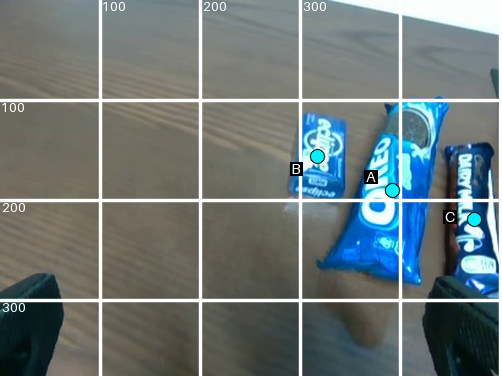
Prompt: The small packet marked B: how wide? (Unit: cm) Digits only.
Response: 3.7

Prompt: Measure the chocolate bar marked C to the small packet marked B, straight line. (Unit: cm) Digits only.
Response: 11.4

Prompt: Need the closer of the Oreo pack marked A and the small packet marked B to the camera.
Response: Oreo pack

